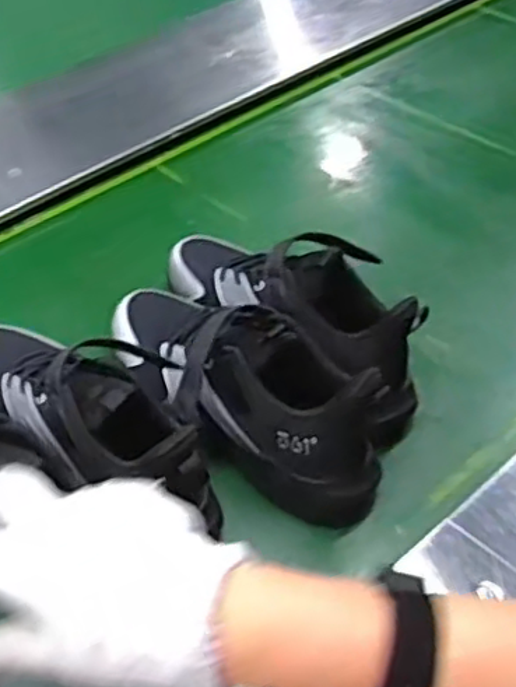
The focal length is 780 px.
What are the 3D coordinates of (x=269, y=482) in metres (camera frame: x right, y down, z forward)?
(0.008, 0.111, 0.622)

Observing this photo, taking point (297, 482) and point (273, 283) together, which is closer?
point (297, 482)

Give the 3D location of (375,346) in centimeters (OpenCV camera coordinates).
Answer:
(9.4, 0.3, 66.0)

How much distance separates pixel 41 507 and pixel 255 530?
0.269m

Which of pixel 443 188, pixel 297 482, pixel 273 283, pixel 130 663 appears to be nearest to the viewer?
pixel 130 663

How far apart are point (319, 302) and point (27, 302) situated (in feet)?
1.069

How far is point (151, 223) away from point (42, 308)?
19.9 centimetres

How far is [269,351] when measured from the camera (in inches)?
23.26

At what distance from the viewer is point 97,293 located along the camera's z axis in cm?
81.9

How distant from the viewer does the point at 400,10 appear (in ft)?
4.457

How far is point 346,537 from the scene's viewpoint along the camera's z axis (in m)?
0.615

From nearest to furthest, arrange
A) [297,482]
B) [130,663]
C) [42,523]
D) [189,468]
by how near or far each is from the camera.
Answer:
[130,663] < [42,523] < [189,468] < [297,482]

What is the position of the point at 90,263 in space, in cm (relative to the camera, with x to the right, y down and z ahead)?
(-18.7, -8.8, 85.3)

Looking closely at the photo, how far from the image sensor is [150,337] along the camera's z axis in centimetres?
68.8

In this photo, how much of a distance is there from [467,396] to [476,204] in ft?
1.081

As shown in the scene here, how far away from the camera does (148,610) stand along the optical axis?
1.057 ft

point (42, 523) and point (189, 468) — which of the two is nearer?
point (42, 523)

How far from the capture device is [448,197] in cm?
99.3

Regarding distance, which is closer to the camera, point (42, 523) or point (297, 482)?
point (42, 523)

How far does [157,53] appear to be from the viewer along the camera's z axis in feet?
3.977

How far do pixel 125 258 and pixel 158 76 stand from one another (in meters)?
0.455

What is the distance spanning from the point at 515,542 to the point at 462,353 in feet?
0.773

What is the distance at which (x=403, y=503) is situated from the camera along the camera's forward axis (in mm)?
633
